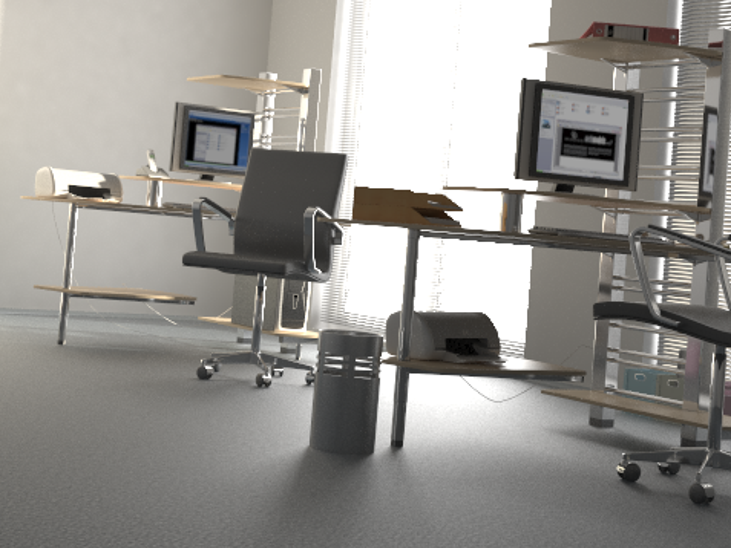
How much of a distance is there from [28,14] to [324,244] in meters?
3.28

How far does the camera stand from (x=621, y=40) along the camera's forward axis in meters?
4.96

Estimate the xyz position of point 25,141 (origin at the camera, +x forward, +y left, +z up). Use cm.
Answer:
(839, 214, 83)

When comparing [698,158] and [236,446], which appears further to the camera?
[698,158]

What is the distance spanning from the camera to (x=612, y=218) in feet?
18.2

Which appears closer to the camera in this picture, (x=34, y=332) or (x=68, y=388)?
(x=68, y=388)

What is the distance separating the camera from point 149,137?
890cm

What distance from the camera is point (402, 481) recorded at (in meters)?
3.91

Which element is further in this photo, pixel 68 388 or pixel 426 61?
pixel 426 61

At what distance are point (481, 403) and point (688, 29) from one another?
2045 mm

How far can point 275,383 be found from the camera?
599cm

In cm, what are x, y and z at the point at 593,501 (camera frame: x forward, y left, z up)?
(390, -63, -63)

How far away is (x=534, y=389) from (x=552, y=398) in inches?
13.3

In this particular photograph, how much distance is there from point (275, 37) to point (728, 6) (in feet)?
12.6

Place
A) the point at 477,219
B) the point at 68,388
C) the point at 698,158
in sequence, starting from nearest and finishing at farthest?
the point at 68,388 < the point at 698,158 < the point at 477,219

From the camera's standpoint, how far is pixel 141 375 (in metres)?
5.81

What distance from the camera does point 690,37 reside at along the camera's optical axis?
6444mm

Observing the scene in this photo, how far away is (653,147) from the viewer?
6.51m

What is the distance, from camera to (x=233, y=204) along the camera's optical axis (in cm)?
931

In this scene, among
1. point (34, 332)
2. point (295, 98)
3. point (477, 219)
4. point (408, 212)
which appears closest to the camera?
point (408, 212)

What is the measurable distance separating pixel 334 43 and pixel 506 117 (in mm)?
1727

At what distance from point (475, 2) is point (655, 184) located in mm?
1945

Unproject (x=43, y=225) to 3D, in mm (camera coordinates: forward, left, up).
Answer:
(8504, 2039, 303)
